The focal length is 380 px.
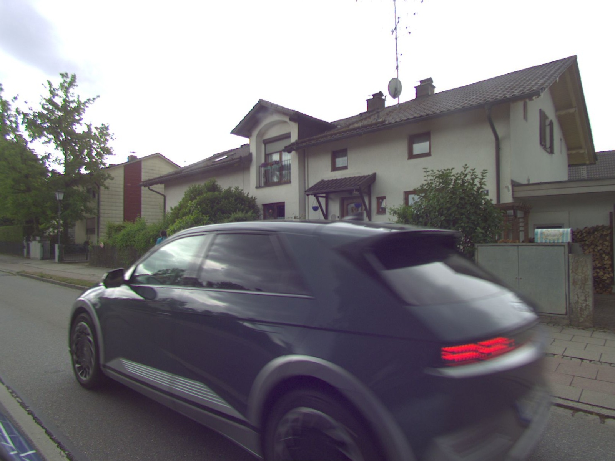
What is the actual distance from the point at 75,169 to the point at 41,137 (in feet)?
20.5

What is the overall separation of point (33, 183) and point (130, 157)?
8467 millimetres

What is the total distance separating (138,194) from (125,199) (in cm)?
112

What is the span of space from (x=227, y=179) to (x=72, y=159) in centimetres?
1987

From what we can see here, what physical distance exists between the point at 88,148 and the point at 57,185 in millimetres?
3426

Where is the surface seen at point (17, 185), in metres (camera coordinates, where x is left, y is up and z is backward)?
(19.81, 2.96, -25.82)

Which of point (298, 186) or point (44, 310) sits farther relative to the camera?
point (298, 186)

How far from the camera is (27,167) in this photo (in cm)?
2682

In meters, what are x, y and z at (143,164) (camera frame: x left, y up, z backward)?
(14.19, 5.53, -32.88)

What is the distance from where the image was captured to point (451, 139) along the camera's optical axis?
11.6m

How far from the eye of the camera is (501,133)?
1066cm

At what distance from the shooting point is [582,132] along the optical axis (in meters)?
16.0

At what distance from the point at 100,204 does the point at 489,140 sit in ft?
95.2

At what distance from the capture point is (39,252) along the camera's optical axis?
971 inches

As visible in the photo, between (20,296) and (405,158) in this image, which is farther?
(405,158)

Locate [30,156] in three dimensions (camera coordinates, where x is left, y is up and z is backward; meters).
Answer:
(18.54, 4.83, -25.34)

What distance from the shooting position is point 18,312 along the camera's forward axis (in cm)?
767

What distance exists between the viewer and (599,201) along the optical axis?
10.3m

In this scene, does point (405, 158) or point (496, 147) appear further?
point (405, 158)

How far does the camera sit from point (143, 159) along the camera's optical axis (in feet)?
107

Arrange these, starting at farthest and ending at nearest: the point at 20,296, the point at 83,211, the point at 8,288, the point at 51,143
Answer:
1. the point at 51,143
2. the point at 83,211
3. the point at 8,288
4. the point at 20,296

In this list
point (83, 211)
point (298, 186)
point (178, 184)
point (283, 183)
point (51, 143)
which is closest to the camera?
point (298, 186)

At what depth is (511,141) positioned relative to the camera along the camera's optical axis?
10496 mm
